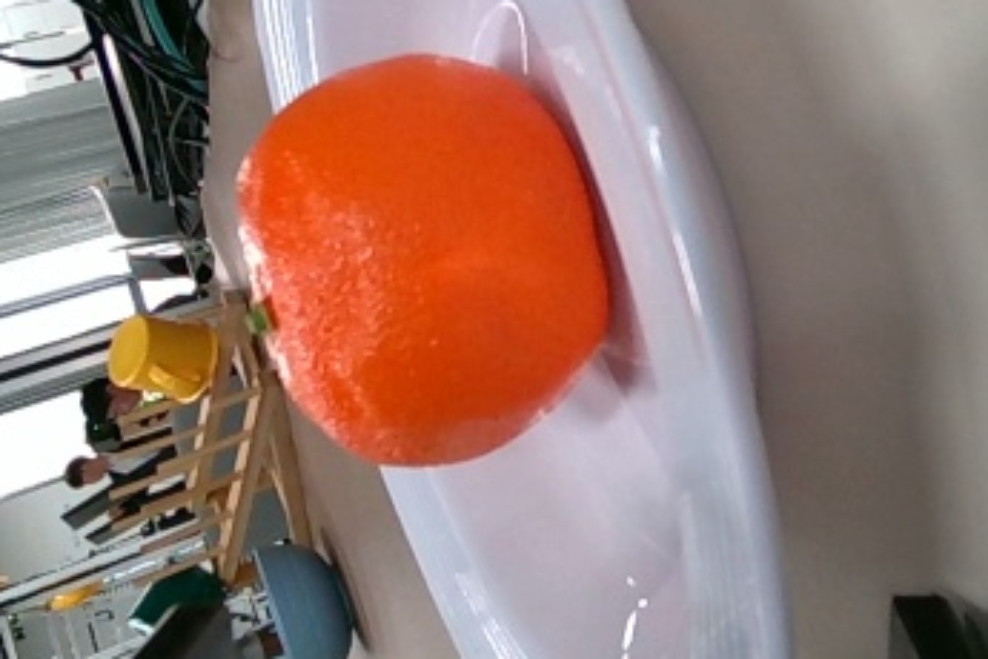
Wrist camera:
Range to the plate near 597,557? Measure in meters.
0.223 m.

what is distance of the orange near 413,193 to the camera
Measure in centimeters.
17.7 cm.

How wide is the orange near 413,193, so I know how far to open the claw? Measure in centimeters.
5.8 cm.

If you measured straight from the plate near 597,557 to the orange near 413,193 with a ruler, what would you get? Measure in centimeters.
9.0 cm.

